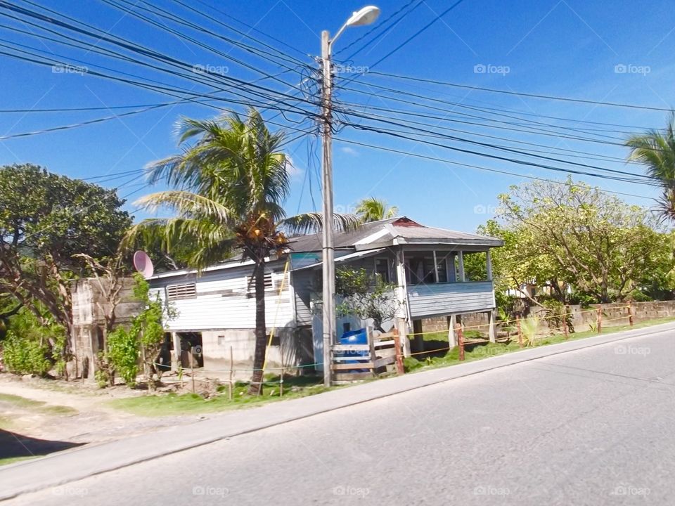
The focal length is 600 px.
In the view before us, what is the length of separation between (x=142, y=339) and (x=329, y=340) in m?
6.67

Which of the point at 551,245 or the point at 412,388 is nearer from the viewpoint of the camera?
the point at 412,388

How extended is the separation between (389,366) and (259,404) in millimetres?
4927

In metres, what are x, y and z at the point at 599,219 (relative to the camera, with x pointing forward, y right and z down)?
(29.61, 13.03, -1.66)

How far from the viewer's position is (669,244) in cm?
2970

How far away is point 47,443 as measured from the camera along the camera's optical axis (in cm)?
1046

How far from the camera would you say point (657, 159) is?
2481 cm

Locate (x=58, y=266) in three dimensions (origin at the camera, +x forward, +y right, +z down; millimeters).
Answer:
(24328, -11393, 532)

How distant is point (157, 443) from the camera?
8.35 meters

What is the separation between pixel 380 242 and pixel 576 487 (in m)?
14.5

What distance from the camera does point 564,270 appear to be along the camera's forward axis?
32.2 meters

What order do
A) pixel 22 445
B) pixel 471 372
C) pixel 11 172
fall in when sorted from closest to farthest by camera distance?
pixel 22 445
pixel 471 372
pixel 11 172

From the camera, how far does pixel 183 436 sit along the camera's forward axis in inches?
342

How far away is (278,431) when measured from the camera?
8.74 metres

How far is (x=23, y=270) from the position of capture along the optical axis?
2498 cm

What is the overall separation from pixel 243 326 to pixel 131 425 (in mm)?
9848

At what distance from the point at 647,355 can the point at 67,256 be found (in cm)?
2434

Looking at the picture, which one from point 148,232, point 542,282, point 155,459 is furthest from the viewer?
point 542,282

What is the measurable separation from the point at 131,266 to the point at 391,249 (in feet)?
54.7

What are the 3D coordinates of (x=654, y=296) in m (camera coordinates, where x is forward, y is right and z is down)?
(37.88, 20.15, 2.75)

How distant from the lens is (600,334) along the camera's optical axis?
72.8 feet

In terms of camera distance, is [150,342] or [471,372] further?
[150,342]

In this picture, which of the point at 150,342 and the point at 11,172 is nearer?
the point at 150,342
